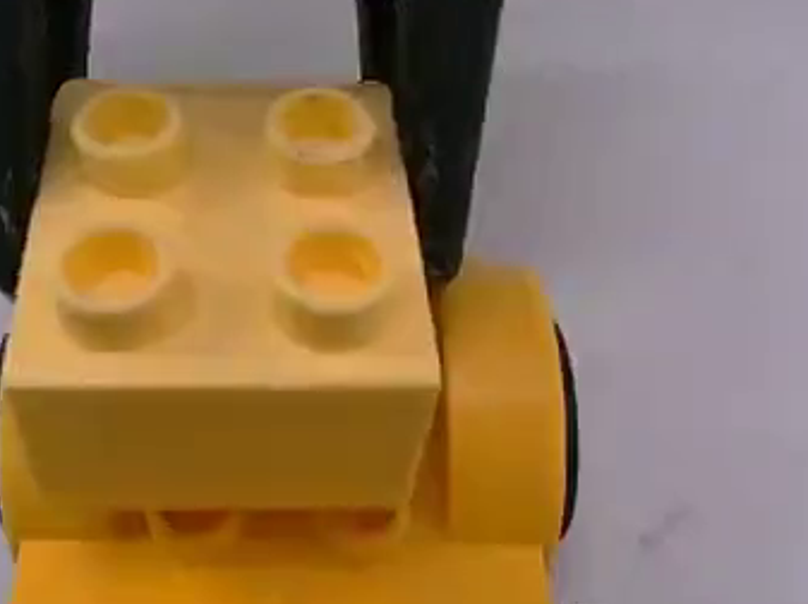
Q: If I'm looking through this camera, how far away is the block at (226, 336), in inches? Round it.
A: It's 3 inches away.
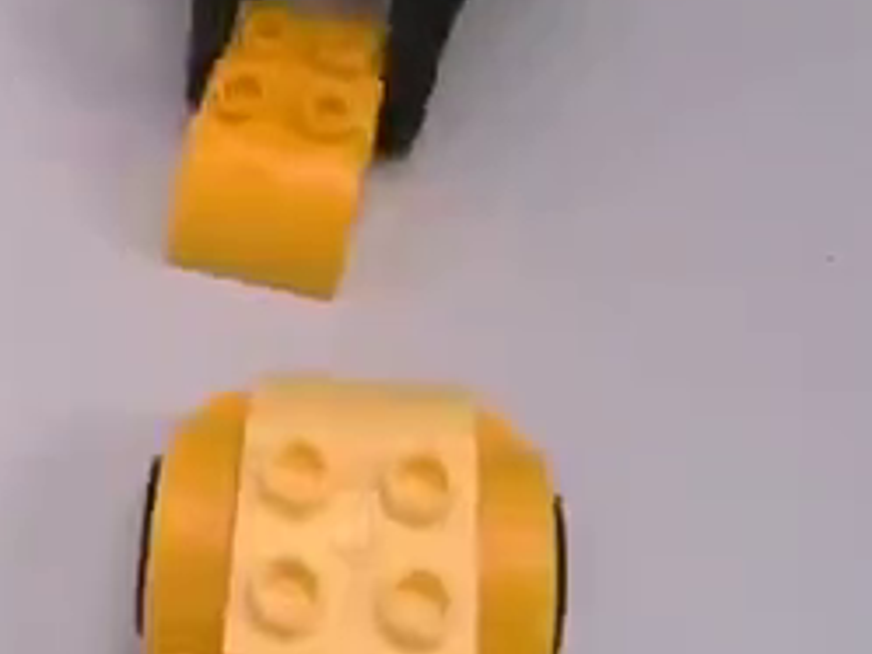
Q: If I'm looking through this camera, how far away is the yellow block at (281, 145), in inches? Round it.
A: It's 9 inches away.
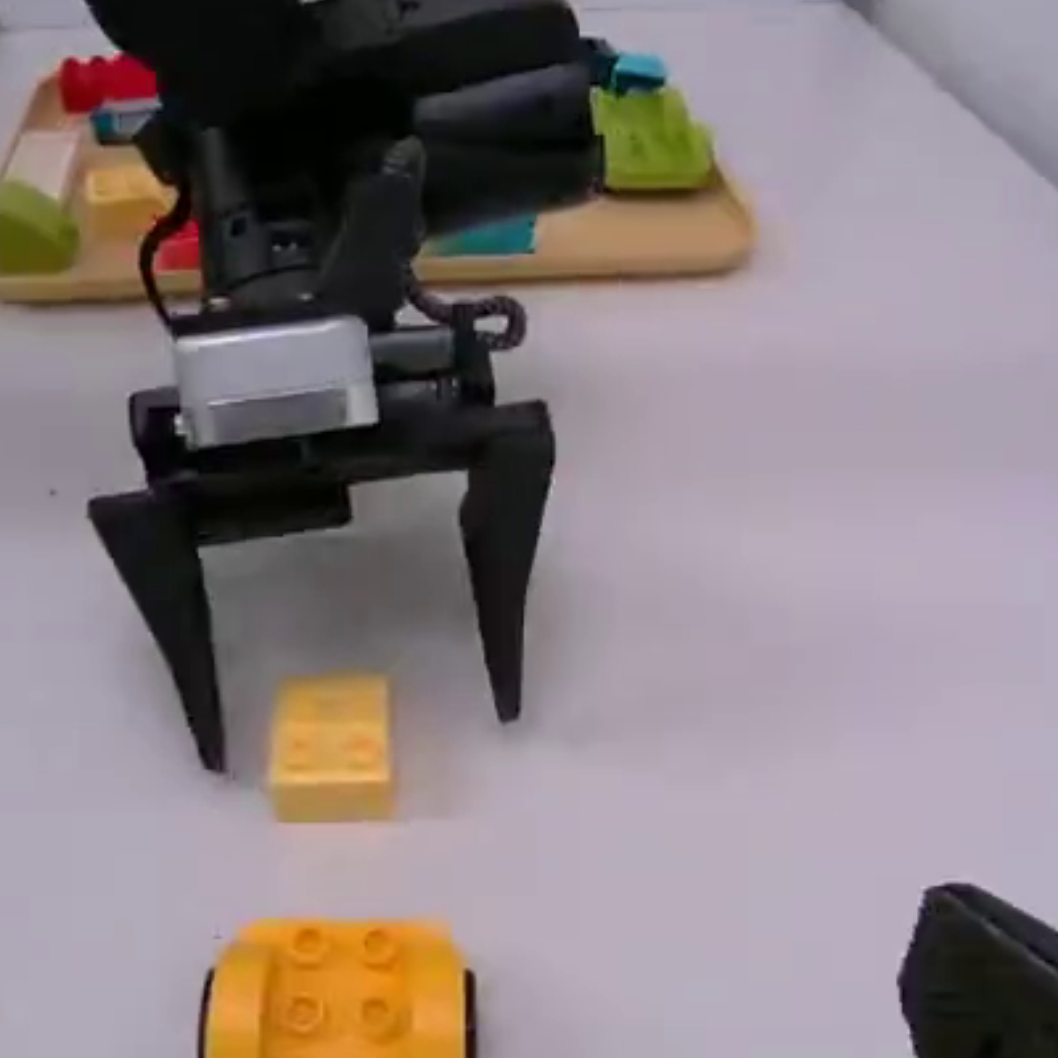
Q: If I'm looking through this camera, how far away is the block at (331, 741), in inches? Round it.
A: It's 11 inches away.
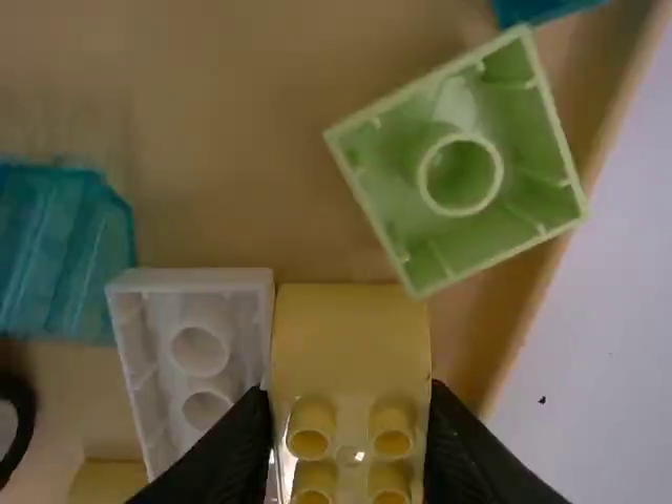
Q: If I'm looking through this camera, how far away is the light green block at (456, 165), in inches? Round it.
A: It's 3 inches away.
